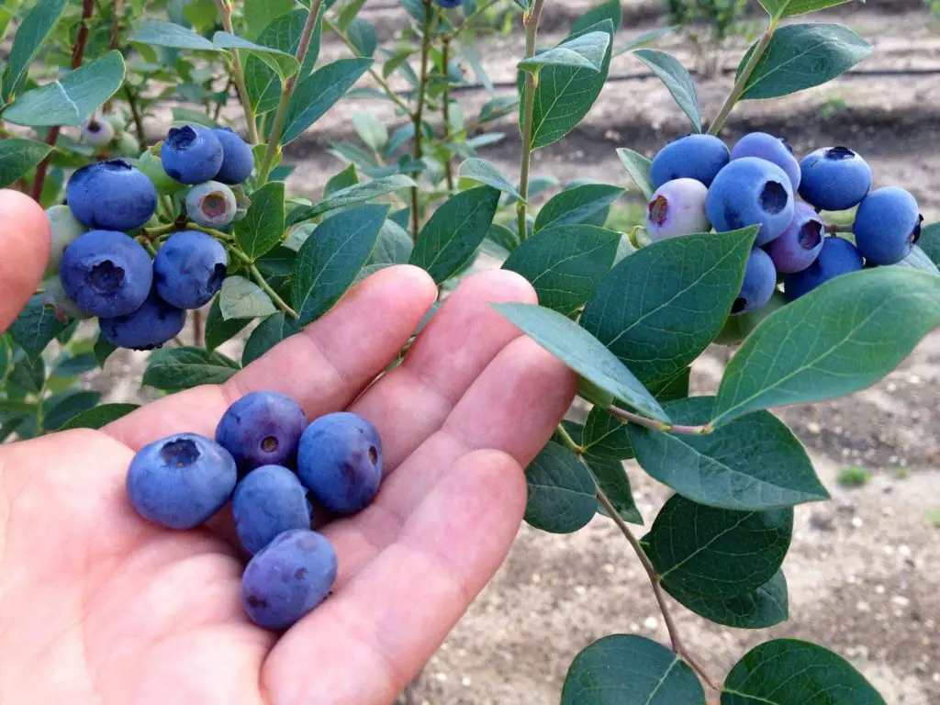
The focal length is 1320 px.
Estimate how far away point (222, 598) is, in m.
0.275
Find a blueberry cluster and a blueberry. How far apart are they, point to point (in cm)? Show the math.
Blueberry cluster: at (777, 211), depth ≈ 24.1 cm
Blueberry: at (181, 480), depth ≈ 27.7 cm
Difference in the image plane ≈ 12.8 cm
Depth difference = 27.7 - 24.1 = 3.6 cm
Straight-line distance = √(difference in the image plane² + depth difference²) = √(12.8² + 3.6²) = 13.3 cm
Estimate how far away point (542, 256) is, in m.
0.277
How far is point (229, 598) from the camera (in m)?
0.276
